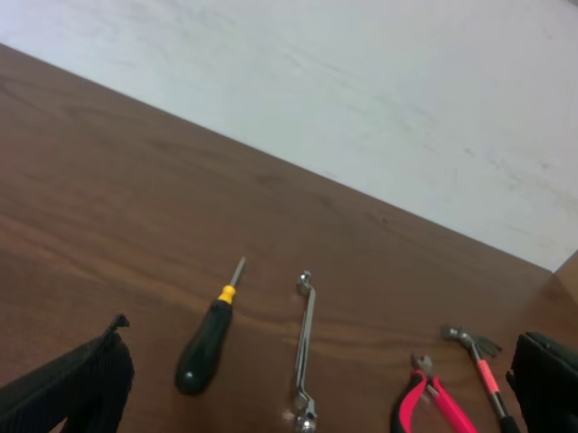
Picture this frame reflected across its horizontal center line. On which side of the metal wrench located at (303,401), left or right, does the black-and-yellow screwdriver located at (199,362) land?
left
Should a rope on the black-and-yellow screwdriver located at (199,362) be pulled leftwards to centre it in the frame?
no
